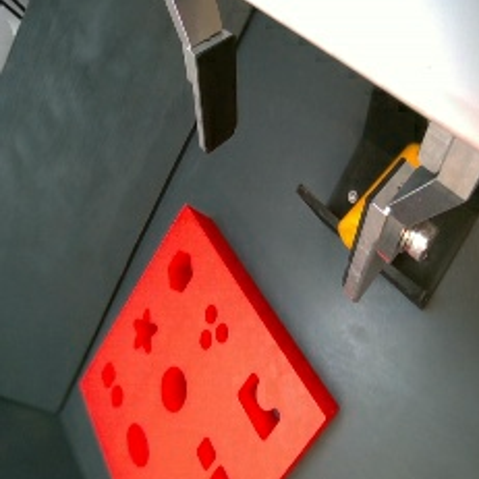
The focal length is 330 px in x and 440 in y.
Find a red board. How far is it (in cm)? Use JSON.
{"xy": [200, 403], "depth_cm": 32.9}
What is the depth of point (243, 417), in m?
0.30
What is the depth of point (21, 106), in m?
0.39
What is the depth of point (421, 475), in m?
0.28
